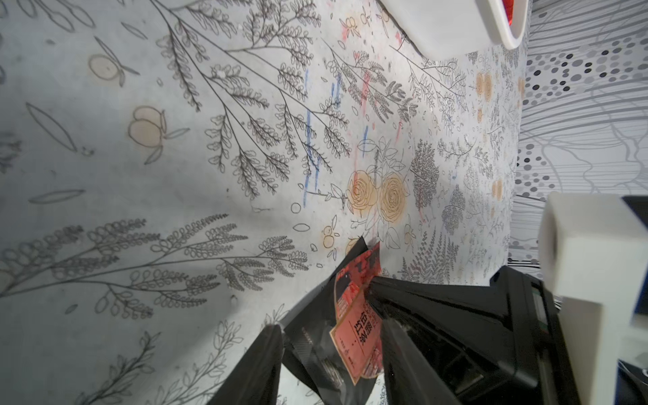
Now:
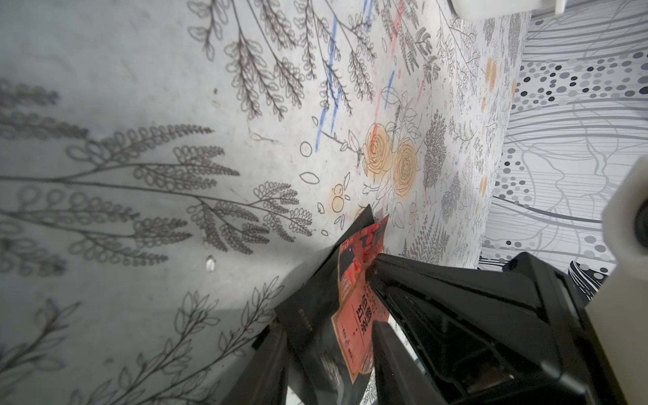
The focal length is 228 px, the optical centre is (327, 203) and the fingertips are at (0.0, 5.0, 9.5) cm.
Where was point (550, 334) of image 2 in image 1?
[511, 339]
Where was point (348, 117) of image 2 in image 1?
[329, 175]
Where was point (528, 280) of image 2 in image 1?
[501, 292]
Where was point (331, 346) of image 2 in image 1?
[331, 355]
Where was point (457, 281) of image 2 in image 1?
[437, 297]
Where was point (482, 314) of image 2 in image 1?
[455, 324]
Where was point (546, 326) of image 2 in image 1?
[508, 332]
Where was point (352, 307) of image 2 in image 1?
[349, 323]
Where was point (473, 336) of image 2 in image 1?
[449, 343]
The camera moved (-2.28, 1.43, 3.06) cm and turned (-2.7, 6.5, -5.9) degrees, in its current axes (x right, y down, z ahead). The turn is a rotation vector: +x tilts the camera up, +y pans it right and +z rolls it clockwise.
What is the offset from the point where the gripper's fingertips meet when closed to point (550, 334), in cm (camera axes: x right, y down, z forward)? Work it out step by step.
Same point in image 1: (511, 339)
Lens distortion: small
With the camera's turn undone = (511, 339) rotated by (2.7, -6.5, 5.9) degrees = (455, 330)
Disparity in x = 455 - 550 = -95 px
Pixels from centre = 455 - 327 = 128 px
Depth = (focal length · move right - pixels from centre · move ahead) / disparity = (228 · (-2.28) - 128 · 3.06) / (-95) = (-519.84 - 391.68) / (-95) = -911.52 / (-95) = 9.6 cm
Right of the camera ≈ 9.4 cm
Down from the camera ≈ 5.2 cm
From the fingertips = (right, down, depth) - fingertips = (9.4, 5.2, 9.6) - (0.0, 5.0, 9.5) = (9.4, 0.2, 0.1) cm
Between the fingers? no
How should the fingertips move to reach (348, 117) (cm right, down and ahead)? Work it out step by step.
Same point in image 1: (329, 175)
Lens distortion: small, but non-square pixels can throw off triangulation
Depth by eye ≈ 10.9 cm
Right of the camera ≈ 1.0 cm
Down from the camera ≈ -3.9 cm
From the fingertips = (right, down, depth) - fingertips = (1.0, -3.9, 10.9) - (0.0, 5.0, 9.5) = (1.0, -8.9, 1.4) cm
Between the fingers? no
